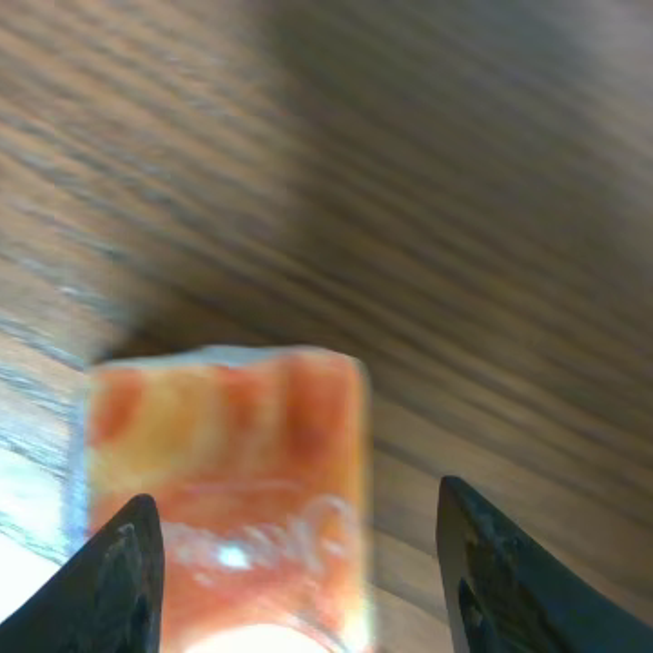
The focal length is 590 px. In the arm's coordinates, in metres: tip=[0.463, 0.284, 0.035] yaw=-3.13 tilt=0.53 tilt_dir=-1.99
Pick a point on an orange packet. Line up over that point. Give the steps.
Orange packet: pixel (224, 428)
Where the gripper would land: (258, 511)
Offset right in the picture ≈ -0.007 m
Offset up in the picture ≈ 0.015 m
Picture right, in the arm's axes = (cos(yaw), sin(yaw)) = (cos(-3.13), sin(-3.13)) = (-1.000, -0.012)
Picture up, in the arm's axes = (-sin(yaw), cos(yaw)) = (0.012, -1.000)
Move = offset right · picture right + offset up · picture up = -0.007 · (-1.000, -0.012) + 0.015 · (0.012, -1.000) = (0.007, -0.015) m
New position = tip + move = (0.463, 0.284) + (0.007, -0.015) = (0.470, 0.269) m
Length of the move = √(0.007² + (-0.015)²) = 0.017 m
Lined up before moving (within 0.02 m)? 0.017 < 0.02, so yes
